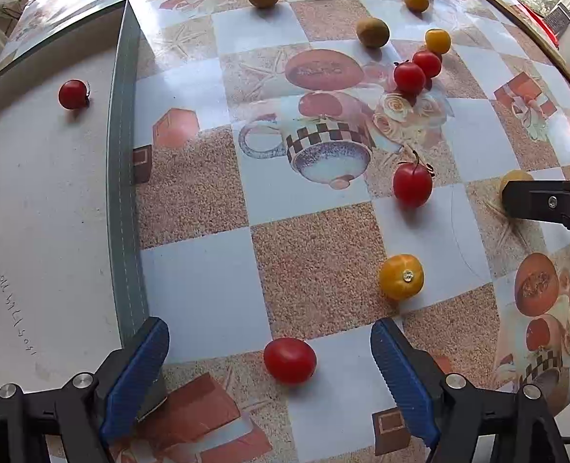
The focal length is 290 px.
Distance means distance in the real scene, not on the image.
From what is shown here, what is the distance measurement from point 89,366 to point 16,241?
10.4cm

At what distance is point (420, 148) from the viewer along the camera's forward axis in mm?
161

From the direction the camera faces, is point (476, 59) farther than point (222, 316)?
Yes

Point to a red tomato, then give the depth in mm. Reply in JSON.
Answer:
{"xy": [72, 94], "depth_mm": 150}

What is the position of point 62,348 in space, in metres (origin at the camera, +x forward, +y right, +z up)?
(0.125, -0.129, -0.068)

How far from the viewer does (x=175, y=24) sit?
190mm

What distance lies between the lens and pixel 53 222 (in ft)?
0.469

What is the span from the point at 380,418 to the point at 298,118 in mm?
171

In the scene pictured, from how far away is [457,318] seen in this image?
136mm

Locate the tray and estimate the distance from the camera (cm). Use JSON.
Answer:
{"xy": [29, 211], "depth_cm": 14.4}

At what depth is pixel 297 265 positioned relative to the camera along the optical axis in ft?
0.473

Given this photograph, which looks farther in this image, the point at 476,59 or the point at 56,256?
the point at 476,59

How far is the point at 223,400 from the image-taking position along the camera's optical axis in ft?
0.412

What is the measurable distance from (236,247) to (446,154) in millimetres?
139

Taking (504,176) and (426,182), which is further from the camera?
(504,176)

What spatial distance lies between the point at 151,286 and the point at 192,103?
0.114 metres

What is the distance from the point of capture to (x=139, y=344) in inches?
3.29

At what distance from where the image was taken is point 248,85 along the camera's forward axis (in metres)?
0.170

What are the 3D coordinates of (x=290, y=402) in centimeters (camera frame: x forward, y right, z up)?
(12.6, 0.4, -8.3)

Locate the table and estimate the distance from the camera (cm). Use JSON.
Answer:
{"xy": [314, 239], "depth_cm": 14.7}
